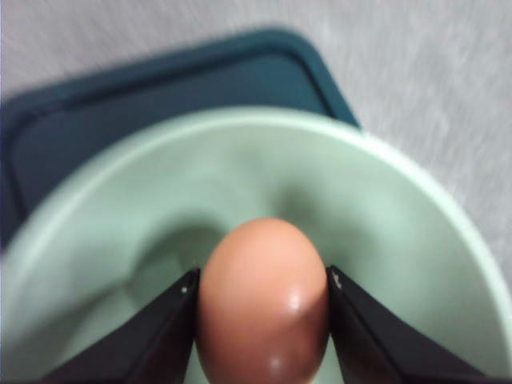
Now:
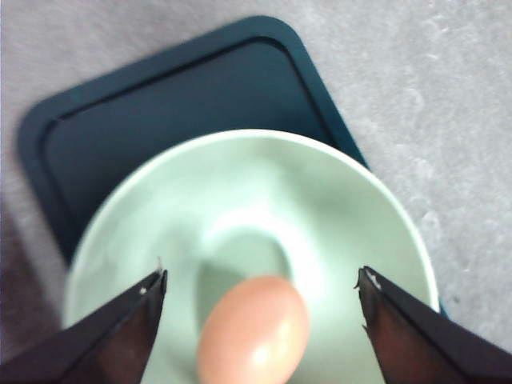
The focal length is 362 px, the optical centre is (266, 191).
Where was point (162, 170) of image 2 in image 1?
[161, 163]
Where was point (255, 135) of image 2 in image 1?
[281, 125]
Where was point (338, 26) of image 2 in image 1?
[356, 44]
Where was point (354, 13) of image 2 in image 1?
[372, 33]
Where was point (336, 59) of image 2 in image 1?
[355, 76]
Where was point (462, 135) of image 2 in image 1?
[493, 163]
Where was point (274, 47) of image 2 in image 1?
[289, 59]
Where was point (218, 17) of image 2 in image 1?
[229, 26]
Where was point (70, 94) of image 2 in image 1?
[54, 89]
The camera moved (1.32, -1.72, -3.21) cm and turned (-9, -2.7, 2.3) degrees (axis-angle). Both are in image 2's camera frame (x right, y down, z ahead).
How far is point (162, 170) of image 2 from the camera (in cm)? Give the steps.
Match in image 1: (161, 163)
Lens distortion: small
Corrected for the turn = (161, 163) rotated by (9, 2.7, -2.3) degrees = (175, 109)
Disparity in y = 109 - 170 = -61 px
Pixels from centre = 109 - 191 = -82 px
Depth = (focal length × move down - pixels from centre × move ahead) / disparity = (362 × (-1.72) - (-82) × (-3.21)) / (-61) = (-622.64 - 263.22) / (-61) = -885.86 / (-61) = 14.5 cm
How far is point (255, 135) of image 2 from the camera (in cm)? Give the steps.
Match in image 1: (281, 125)
Lens distortion: small
Corrected for the turn = (281, 125) rotated by (9, 2.7, -2.3) degrees = (295, 63)
Disparity in y = 63 - 135 = -72 px
Pixels from centre = 63 - 191 = -128 px
Depth = (focal length × move down - pixels from centre × move ahead) / disparity = (362 × (-1.72) - (-128) × (-3.21)) / (-72) = (-622.64 - 410.88) / (-72) = -1033.52 / (-72) = 14.4 cm
